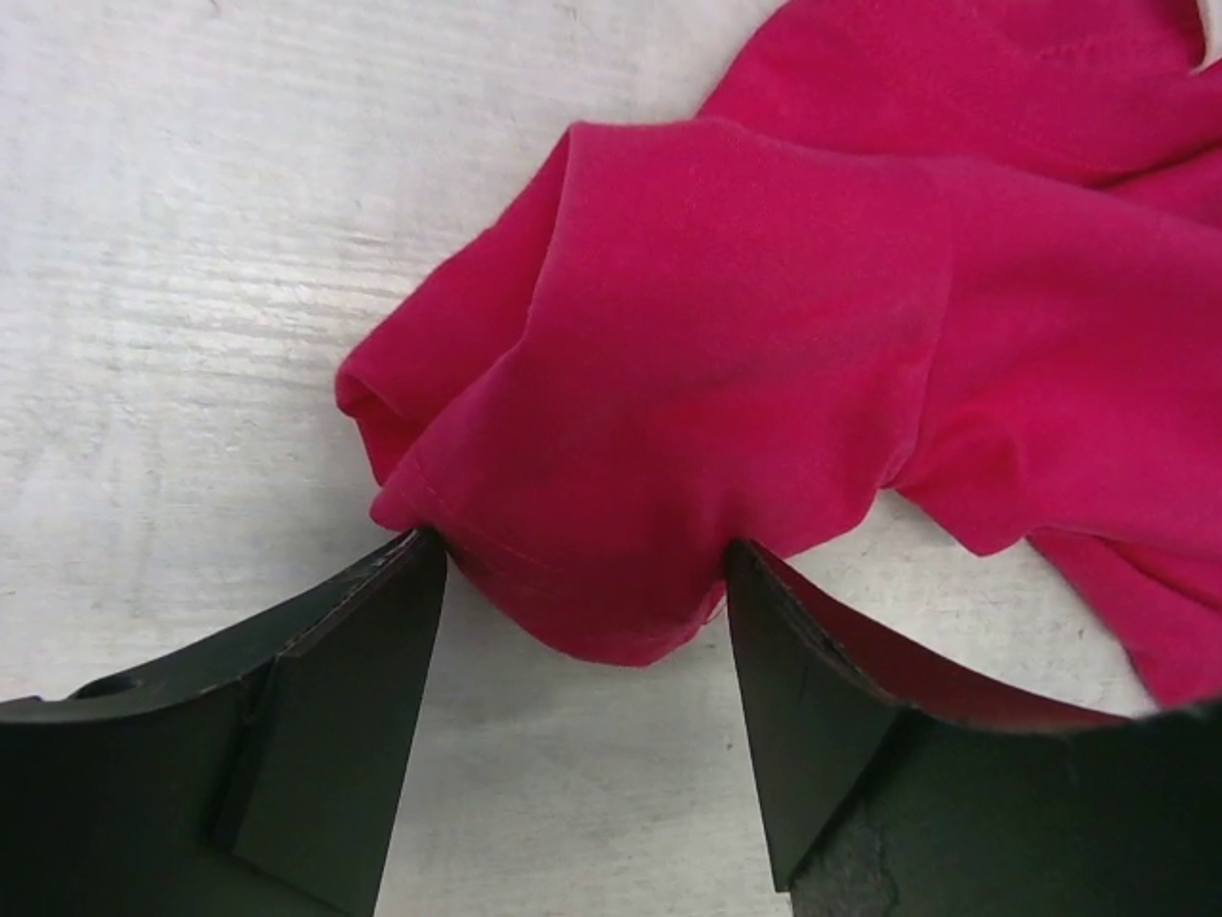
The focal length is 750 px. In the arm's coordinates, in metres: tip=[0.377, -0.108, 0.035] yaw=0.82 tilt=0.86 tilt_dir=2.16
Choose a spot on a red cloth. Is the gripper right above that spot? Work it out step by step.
Red cloth: at (919, 266)
Going straight down, the gripper lands at: (581, 553)
Gap right in the picture ≈ 0.061 m
Gap up in the picture ≈ 0.055 m
Picture right, in the arm's axes = (cos(yaw), sin(yaw)) = (cos(0.82), sin(0.82)) = (0.682, 0.731)
Picture up, in the arm's axes = (-sin(yaw), cos(yaw)) = (-0.731, 0.682)
Move = gap right · picture right + gap up · picture up = 0.061 · (0.682, 0.731) + 0.055 · (-0.731, 0.682) = (0.001, 0.082) m
New position = tip + move = (0.377, -0.108) + (0.001, 0.082) = (0.378, -0.026) m
Distance to move = √(0.001² + 0.082²) = 0.082 m
Lined up (within 0.02 m)? 0.082 ≥ 0.02, so no
